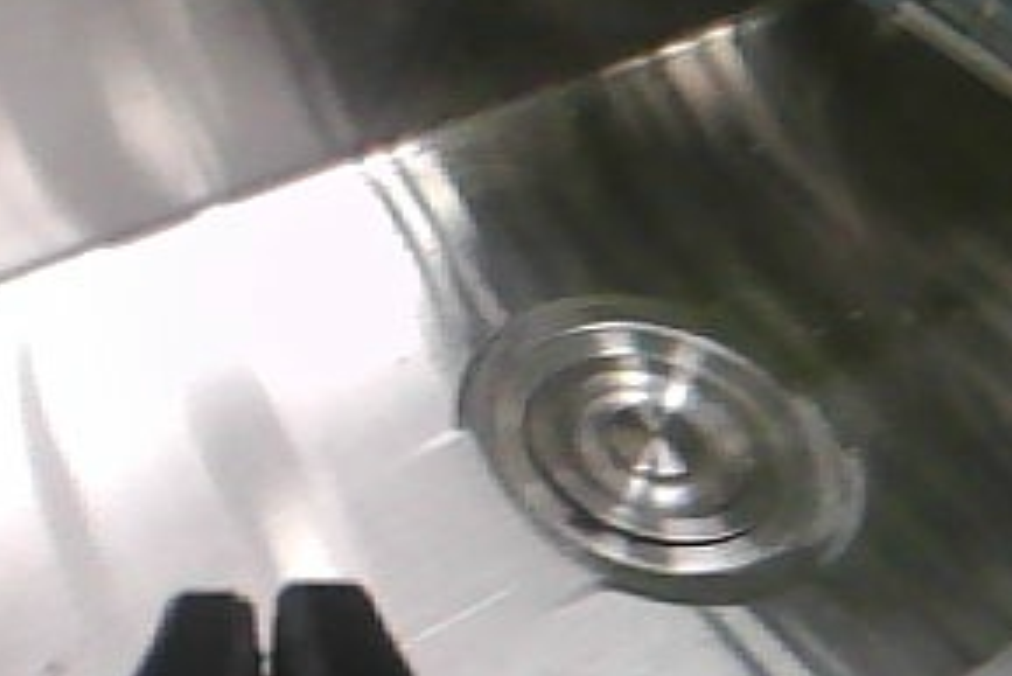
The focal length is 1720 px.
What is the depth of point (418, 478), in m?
0.575
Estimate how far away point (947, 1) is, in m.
0.542
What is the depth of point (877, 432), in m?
0.604
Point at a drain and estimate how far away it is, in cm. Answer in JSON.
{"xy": [639, 439], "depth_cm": 59.5}
